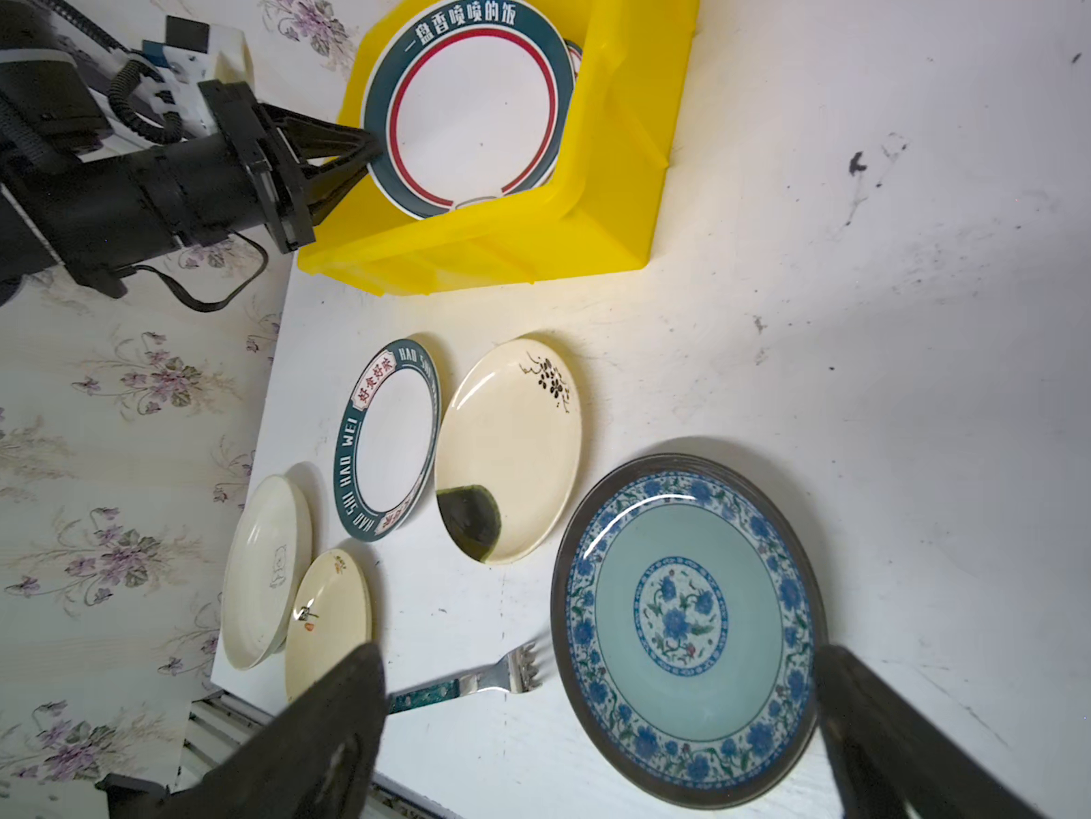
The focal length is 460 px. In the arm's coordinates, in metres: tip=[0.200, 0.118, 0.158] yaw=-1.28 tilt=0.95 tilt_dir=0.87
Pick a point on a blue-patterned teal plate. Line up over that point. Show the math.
Blue-patterned teal plate: pixel (685, 623)
Where the gripper would land: (788, 602)
Gap right in the image ≈ -0.054 m
Gap up in the image ≈ -0.013 m
Image right, in the arm's axes = (cos(yaw), sin(yaw)) = (cos(-1.28), sin(-1.28)) = (0.287, -0.958)
Image up, in the arm's axes = (-sin(yaw), cos(yaw)) = (0.958, 0.287)
Move = gap right * image right + gap up * image up = -0.054 * (0.287, -0.958) + (-0.013) * (0.958, 0.287) = (-0.028, 0.048) m
New position = tip + move = (0.200, 0.118) + (-0.028, 0.048) = (0.172, 0.166) m
Length of the move = sqrt((-0.028)^2 + 0.048^2) = 0.056 m
Lined up already (within 0.02 m)? 0.056 >= 0.02, so no
